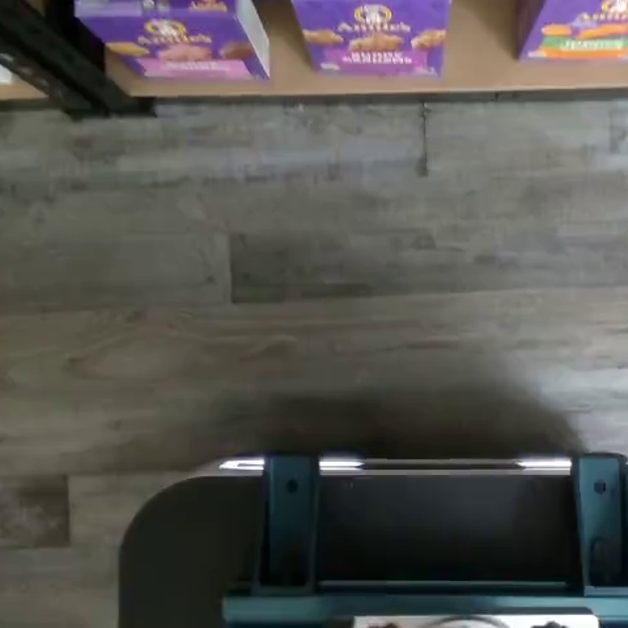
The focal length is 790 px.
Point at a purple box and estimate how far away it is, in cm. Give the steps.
Position in the image: (395, 38)
Edge pixels: (304, 37), (445, 37)
Span in pixels = 445 - 304 = 141 px
Physical span ≈ 13.7 cm
Distance = focal length × physical span / span in pixels = 790 × 13.7 / 141 = 76.8 cm
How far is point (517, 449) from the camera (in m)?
0.945
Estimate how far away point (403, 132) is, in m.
0.951
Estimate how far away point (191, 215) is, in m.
0.945
